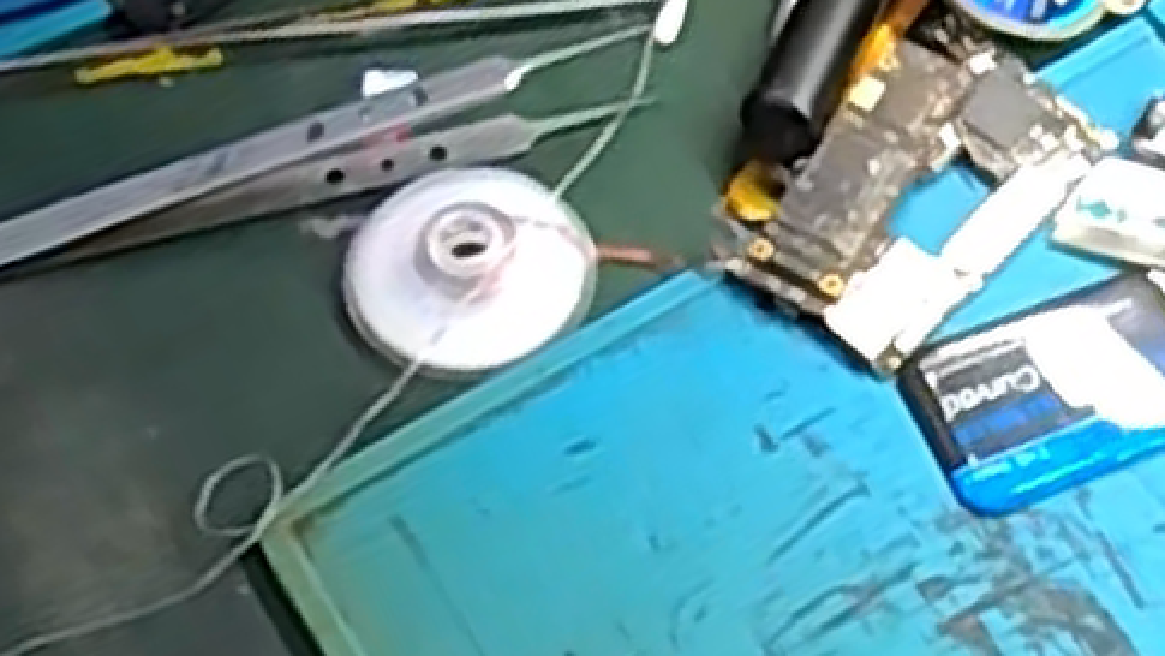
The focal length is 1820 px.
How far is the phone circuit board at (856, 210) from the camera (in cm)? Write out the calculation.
Edge pixels: (1025, 63), (826, 331)
Physical size: about 6.5 cm
Apparent size = sqrt((1025 - 826)^2 + (331 - 63)^2) = 334 px
Distance = focal length * physical size / apparent size = 1820 * 6.5 / 334 = 35.4 cm
